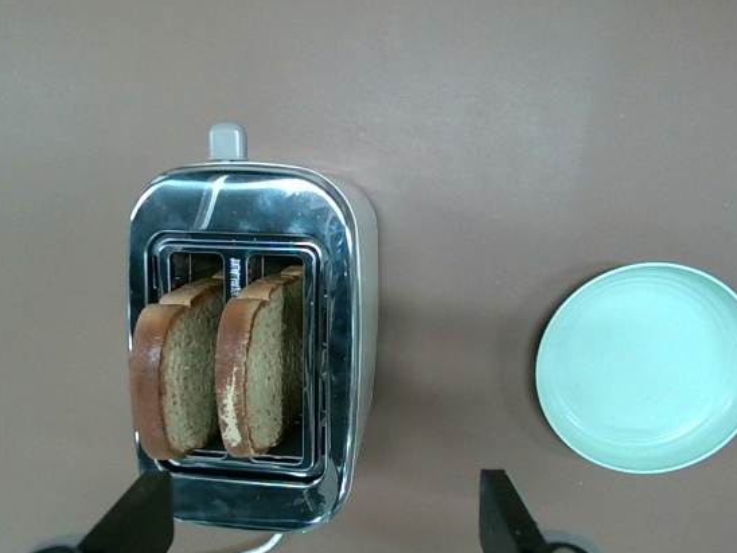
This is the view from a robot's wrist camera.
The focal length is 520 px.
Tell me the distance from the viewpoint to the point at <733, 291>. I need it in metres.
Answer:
Approximately 0.477 m
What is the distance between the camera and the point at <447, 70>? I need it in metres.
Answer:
Approximately 0.472 m
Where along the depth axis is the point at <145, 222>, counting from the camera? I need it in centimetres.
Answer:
Approximately 32.7 cm
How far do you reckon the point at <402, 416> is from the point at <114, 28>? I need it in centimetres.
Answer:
Approximately 46.8 cm
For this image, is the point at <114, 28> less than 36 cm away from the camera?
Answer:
No
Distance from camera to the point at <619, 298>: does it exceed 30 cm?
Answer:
Yes
